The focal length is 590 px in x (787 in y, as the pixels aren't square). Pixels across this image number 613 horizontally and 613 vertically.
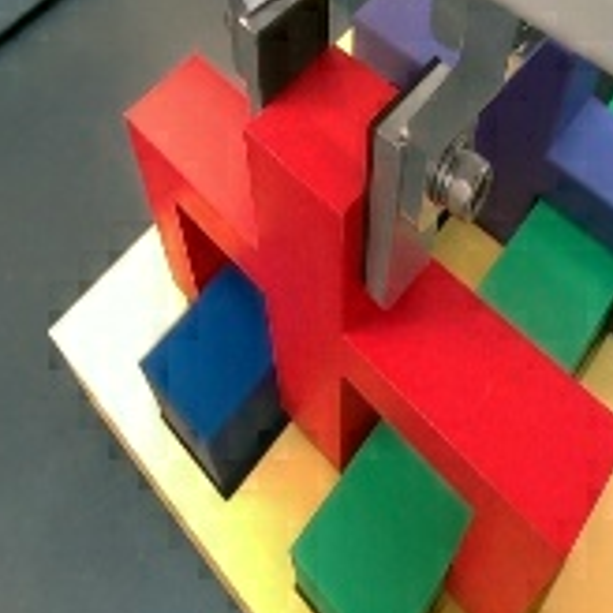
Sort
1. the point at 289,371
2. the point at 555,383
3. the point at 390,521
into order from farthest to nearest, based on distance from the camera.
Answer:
the point at 289,371, the point at 390,521, the point at 555,383

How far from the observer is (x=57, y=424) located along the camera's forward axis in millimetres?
285

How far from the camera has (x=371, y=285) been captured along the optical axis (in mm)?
147

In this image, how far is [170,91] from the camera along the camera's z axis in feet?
0.66

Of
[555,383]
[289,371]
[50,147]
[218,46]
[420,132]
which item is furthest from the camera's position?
[218,46]

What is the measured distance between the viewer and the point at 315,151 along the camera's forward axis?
137 millimetres

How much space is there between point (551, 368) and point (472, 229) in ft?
0.35

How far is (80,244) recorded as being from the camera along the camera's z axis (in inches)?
13.10

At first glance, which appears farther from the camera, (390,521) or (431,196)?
(390,521)

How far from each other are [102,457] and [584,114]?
234 millimetres

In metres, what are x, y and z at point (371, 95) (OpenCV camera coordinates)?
(0.016, -0.039, 0.144)

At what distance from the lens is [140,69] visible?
1.297 feet

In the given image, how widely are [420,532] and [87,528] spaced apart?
0.535 ft

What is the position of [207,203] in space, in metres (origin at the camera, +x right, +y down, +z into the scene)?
(-0.031, -0.024, 0.182)

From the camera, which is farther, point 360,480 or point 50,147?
point 50,147

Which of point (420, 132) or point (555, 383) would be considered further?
point (555, 383)

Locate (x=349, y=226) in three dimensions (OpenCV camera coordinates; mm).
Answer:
(10, -13, 132)

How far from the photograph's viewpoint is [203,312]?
205 millimetres

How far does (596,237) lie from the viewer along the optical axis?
208mm

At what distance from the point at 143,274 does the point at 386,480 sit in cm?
13.0

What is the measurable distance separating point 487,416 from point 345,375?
0.04 meters

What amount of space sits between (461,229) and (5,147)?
28.9 cm

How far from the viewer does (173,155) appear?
190mm
